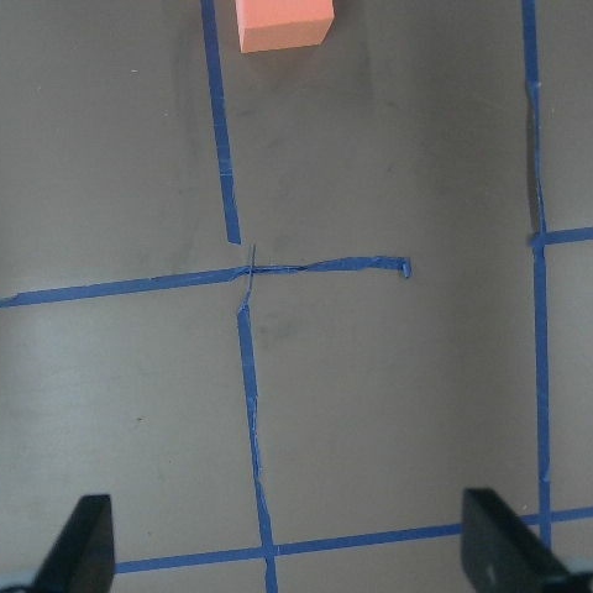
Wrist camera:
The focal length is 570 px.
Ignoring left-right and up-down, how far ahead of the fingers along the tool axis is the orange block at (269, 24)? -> 9.2 in
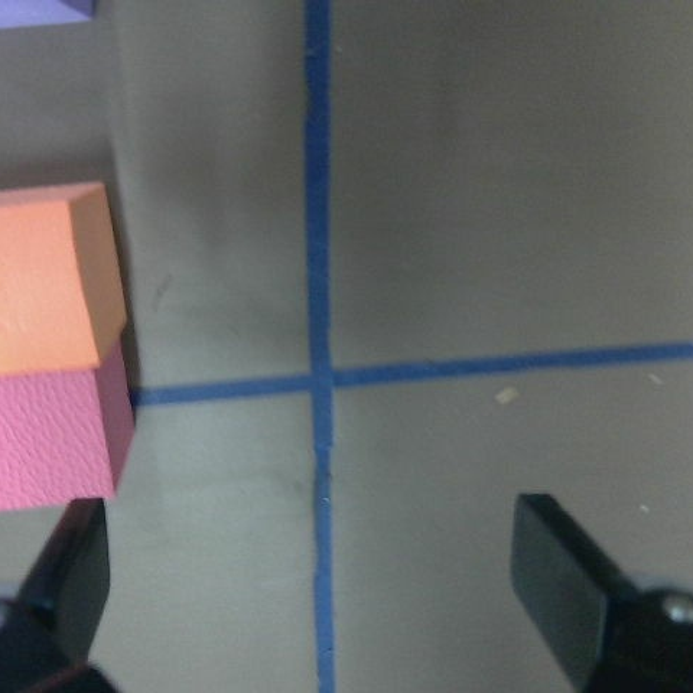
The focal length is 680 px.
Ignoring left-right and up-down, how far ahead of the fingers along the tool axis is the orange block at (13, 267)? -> 2.3 in
